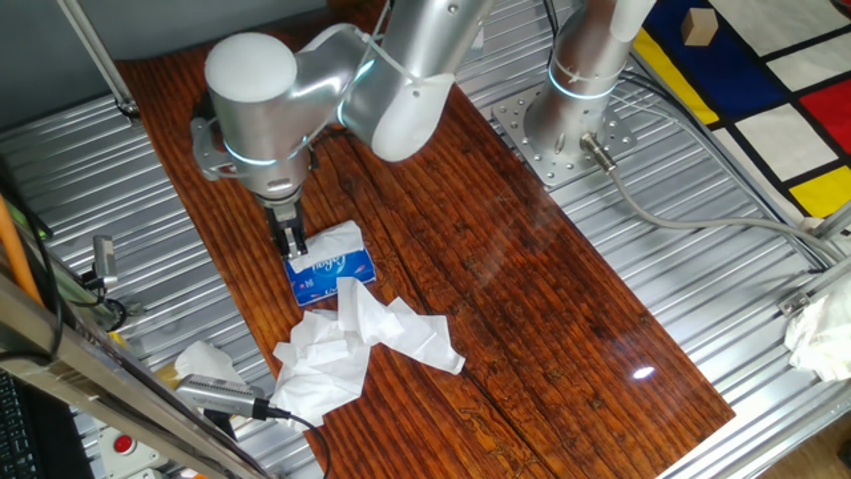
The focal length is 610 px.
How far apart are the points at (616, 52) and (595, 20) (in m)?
0.07
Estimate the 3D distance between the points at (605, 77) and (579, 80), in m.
0.04
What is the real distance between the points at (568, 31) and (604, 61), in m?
0.08
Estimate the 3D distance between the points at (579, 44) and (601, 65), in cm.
5.3
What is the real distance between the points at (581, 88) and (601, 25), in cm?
13.6
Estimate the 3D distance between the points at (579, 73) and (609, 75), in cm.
5.2
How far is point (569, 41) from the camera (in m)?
1.01
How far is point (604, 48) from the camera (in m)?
0.98
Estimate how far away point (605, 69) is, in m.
1.02
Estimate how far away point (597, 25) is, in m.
0.95
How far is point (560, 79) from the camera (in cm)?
107.3
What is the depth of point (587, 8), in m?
0.94
